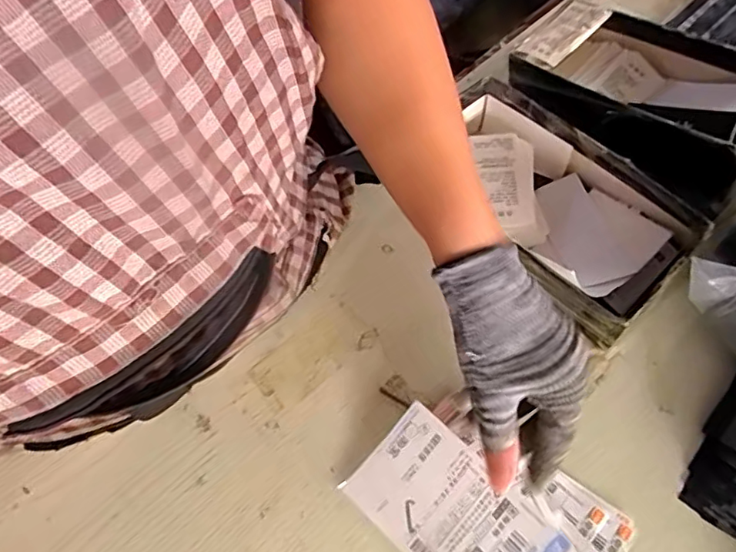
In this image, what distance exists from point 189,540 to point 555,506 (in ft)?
0.768

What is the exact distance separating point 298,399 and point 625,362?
0.238 metres

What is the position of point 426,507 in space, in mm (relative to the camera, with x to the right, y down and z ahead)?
(39, 148, 343)

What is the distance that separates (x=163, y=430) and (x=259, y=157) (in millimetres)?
226

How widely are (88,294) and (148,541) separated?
0.684 feet

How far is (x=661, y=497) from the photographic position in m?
0.330

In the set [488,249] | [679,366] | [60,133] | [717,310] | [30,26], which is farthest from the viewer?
[679,366]

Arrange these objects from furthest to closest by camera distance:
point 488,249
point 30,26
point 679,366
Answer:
1. point 679,366
2. point 488,249
3. point 30,26

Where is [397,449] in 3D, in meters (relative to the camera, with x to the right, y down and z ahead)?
(0.021, 0.115, 0.359)

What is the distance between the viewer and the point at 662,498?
32.9cm

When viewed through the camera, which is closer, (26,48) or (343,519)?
(26,48)

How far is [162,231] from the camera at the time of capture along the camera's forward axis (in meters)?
0.244

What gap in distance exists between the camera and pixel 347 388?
1.293 ft

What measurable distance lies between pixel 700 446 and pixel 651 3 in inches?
18.10

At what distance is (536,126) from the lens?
0.427 meters

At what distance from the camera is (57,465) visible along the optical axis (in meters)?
0.397

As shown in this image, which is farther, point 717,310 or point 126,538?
point 126,538

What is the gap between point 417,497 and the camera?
1.136ft

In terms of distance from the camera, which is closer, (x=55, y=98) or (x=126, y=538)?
(x=55, y=98)

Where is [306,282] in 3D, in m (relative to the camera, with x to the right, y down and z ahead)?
(-0.043, 0.005, 0.410)

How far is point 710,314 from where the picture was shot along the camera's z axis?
338 mm

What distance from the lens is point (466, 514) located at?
1.095 ft

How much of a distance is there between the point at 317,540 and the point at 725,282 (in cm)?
29.9
